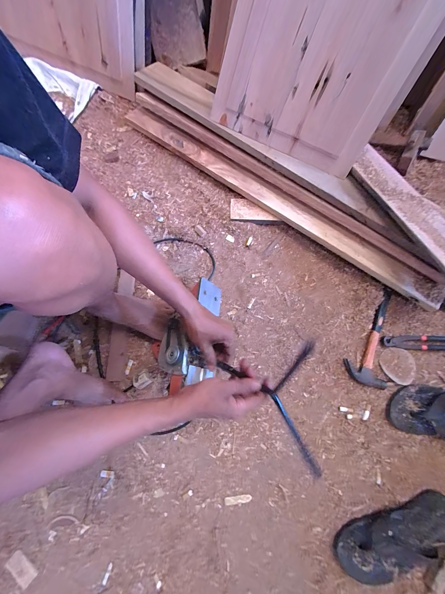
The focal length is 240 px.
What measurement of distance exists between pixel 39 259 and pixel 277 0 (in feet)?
2.81

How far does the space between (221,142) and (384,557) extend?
1.08 metres

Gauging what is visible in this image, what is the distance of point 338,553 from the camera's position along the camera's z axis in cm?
51.8

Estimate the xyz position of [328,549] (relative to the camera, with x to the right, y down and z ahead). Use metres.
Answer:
(0.233, 0.556, 0.524)

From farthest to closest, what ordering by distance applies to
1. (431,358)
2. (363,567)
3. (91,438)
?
(431,358), (363,567), (91,438)

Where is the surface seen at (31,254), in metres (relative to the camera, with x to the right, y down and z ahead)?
(-0.114, -0.025, 0.141)

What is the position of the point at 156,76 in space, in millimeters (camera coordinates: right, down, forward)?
(-207, -690, 745)

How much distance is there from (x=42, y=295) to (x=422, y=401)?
2.653 feet

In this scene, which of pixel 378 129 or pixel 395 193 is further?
pixel 378 129

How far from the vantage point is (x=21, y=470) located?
24.4 cm

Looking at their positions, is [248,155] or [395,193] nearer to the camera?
[395,193]

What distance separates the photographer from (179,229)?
67.7cm

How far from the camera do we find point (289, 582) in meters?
0.52

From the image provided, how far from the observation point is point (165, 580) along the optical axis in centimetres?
50.8

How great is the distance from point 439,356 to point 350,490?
0.41 m

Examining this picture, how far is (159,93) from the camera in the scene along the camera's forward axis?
729 mm

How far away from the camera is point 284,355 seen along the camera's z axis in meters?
0.62

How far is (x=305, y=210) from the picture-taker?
2.147 feet

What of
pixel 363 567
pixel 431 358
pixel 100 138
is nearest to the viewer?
pixel 363 567

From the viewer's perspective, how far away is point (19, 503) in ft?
1.75

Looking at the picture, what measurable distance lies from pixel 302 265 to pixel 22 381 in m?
0.69

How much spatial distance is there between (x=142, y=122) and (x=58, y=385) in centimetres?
78.4

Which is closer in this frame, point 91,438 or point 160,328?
point 91,438
